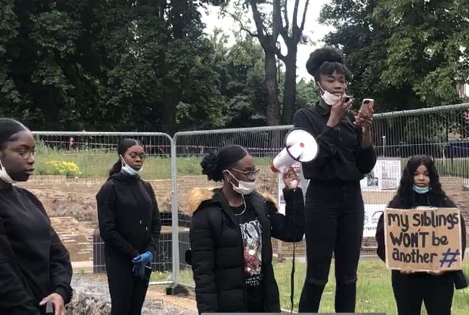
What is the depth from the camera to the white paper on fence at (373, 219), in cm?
618.4
